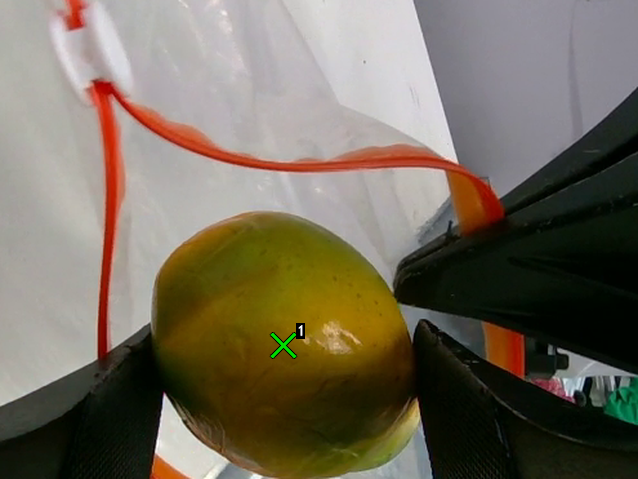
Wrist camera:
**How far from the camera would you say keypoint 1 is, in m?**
approx. 0.107 m

